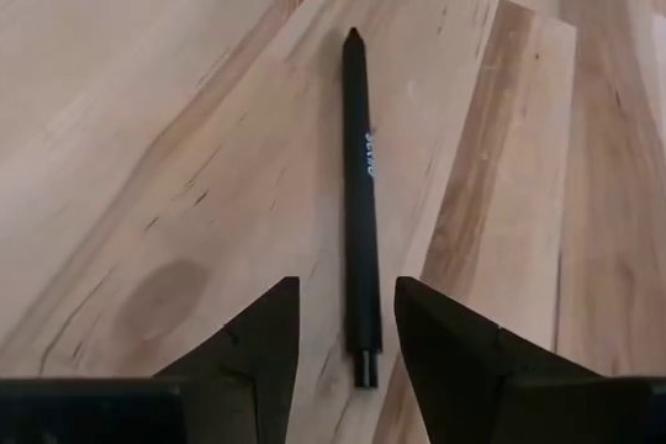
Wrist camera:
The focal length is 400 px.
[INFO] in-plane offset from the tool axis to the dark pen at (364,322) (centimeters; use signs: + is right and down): [0, 1]
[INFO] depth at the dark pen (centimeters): 11
